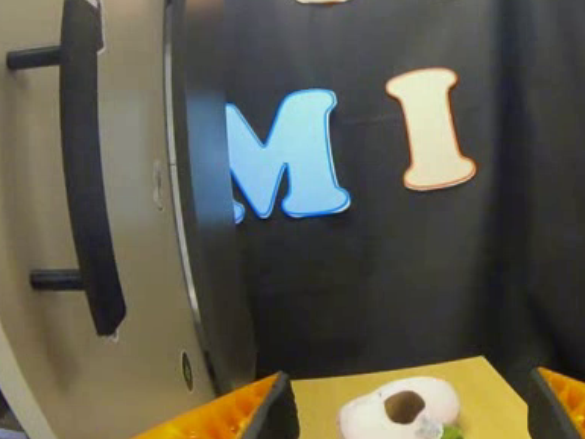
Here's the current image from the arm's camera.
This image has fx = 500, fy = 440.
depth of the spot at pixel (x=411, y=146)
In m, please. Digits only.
1.011
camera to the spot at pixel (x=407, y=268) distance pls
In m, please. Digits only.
1.023
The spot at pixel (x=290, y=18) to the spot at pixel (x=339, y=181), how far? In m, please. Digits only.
0.433
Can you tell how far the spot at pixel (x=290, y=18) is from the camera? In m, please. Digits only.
1.015
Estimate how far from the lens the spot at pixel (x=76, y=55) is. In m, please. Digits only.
0.157
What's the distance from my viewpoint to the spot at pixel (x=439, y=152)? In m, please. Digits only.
1.005
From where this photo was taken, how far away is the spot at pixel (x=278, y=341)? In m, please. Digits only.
1.046
